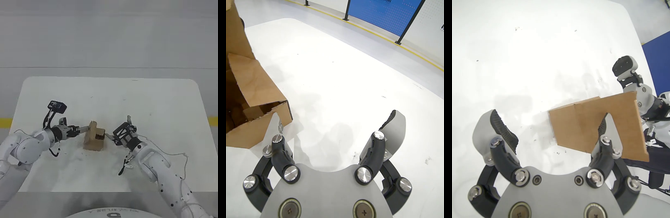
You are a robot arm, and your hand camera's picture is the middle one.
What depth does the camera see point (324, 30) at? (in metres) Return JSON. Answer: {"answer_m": 1.90}
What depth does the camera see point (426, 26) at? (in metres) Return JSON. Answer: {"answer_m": 1.58}
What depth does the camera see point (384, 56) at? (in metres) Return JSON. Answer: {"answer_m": 1.65}
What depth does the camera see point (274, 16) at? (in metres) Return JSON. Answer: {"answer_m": 2.01}
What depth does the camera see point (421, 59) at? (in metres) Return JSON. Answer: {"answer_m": 1.85}
